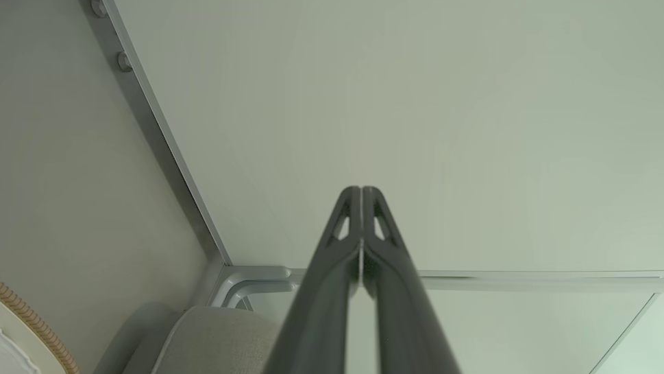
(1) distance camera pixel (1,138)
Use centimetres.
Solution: 44.4 cm
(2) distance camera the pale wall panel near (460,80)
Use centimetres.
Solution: 52.8 cm
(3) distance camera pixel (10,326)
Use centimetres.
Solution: 34.5 cm
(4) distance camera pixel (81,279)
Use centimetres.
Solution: 56.4 cm
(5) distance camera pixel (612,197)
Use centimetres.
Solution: 62.2 cm
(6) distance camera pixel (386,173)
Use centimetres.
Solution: 66.5 cm
